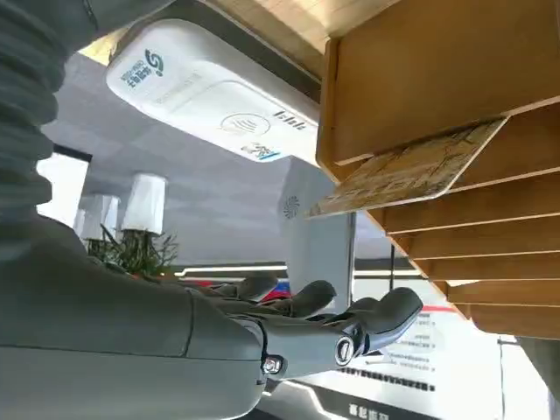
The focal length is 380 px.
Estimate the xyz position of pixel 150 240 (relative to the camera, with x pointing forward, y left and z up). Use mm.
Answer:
(2789, 931, -219)

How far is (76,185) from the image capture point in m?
2.643

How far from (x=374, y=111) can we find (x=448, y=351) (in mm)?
4761

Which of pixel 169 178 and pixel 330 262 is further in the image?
pixel 169 178

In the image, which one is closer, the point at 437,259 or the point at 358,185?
the point at 358,185

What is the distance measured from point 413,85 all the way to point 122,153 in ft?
8.475

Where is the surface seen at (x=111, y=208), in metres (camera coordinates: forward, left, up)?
(3.544, 1.528, 0.011)

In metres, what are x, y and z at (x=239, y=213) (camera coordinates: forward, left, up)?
(3.604, 0.376, -0.030)

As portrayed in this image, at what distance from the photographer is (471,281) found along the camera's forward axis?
0.205 m

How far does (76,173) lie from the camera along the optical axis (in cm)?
261.8

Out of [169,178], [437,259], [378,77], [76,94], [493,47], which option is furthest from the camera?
[169,178]

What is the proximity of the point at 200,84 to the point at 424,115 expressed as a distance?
0.366 ft

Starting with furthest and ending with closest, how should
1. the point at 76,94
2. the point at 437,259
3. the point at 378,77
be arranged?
1. the point at 76,94
2. the point at 437,259
3. the point at 378,77

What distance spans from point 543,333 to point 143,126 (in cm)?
212.9

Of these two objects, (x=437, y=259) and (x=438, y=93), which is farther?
(x=437, y=259)

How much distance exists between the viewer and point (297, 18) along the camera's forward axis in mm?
182

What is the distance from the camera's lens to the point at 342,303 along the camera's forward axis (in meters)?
1.378

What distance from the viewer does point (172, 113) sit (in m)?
0.225

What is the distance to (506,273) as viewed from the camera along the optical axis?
0.189m

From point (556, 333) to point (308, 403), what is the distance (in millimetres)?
5438

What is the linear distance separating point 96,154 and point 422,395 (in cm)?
418.0

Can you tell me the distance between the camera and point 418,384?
14.172 feet

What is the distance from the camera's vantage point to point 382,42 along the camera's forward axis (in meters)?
0.165
